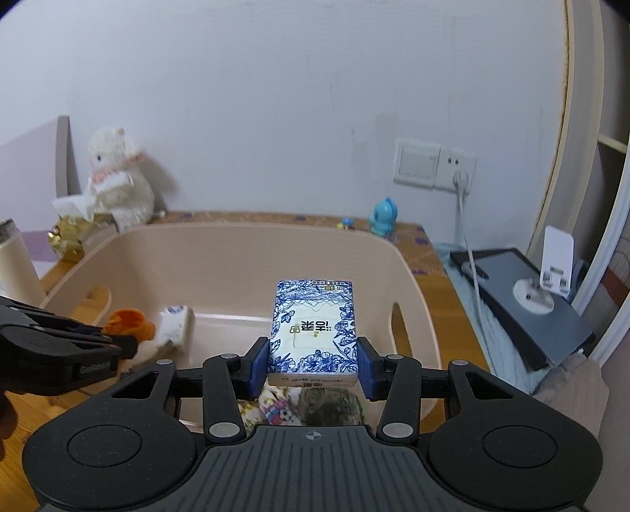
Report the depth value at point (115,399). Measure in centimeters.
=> 5.9
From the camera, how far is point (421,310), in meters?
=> 0.194
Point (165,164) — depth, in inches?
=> 21.8
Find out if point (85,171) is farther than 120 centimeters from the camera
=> no
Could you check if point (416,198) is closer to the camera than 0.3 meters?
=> no
